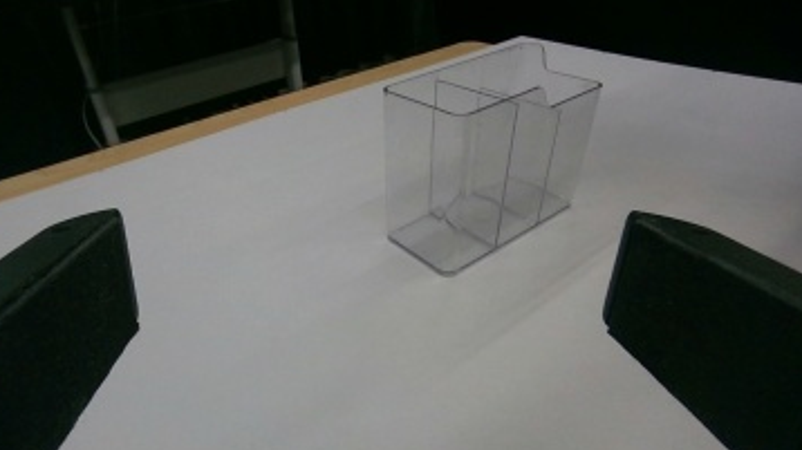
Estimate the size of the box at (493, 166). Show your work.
True size: about 12.8 cm
Edge pixels: (491, 55), (495, 250)
Size in the image = sqrt((495 - 491)^2 + (250 - 55)^2) = 195 px
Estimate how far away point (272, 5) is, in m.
2.099
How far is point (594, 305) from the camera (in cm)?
26.9
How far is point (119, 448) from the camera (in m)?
0.221
